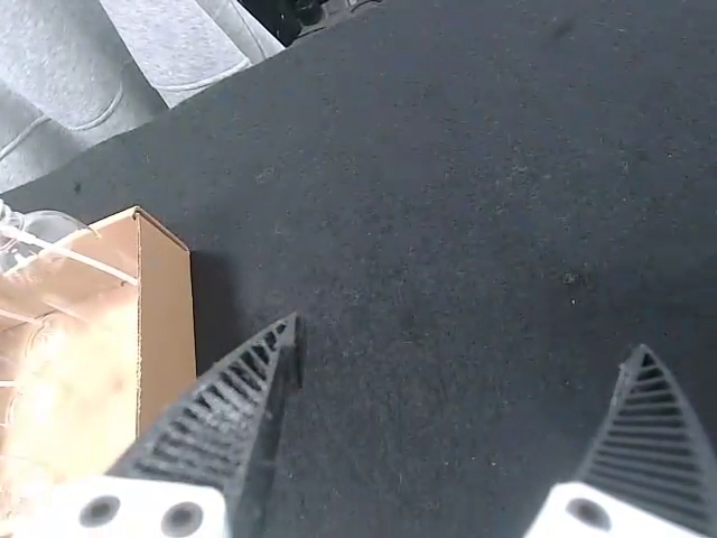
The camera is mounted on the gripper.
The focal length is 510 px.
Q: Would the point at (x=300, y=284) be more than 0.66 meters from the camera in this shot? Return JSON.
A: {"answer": false}
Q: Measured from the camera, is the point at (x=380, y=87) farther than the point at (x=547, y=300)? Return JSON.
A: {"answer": true}
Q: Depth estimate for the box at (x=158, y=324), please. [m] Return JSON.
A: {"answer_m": 0.255}
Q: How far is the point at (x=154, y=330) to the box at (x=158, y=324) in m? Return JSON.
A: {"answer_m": 0.006}
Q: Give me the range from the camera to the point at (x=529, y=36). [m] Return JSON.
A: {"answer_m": 0.301}
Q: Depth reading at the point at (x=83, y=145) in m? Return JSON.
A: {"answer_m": 0.578}
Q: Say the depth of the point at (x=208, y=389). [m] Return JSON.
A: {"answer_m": 0.102}
